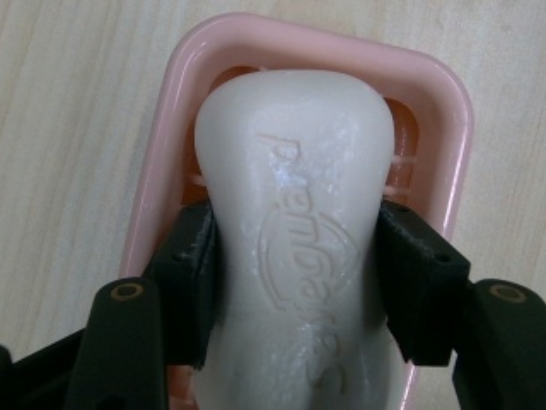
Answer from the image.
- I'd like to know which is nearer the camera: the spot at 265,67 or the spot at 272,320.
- The spot at 272,320
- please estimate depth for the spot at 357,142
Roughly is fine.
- 7 cm
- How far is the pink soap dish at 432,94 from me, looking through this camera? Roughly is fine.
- 10 cm
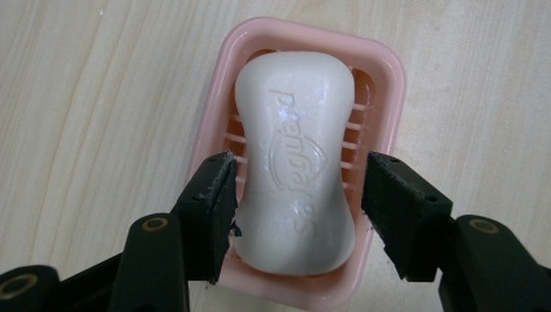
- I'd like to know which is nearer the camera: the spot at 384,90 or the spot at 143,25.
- The spot at 384,90
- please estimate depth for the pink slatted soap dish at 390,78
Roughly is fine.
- 12 cm
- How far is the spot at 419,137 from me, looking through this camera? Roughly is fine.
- 15 cm
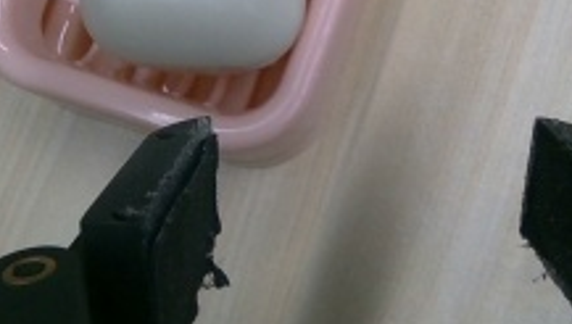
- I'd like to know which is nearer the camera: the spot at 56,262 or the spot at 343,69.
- The spot at 56,262
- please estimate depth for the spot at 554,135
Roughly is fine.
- 9 cm
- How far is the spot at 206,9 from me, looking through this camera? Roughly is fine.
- 12 cm
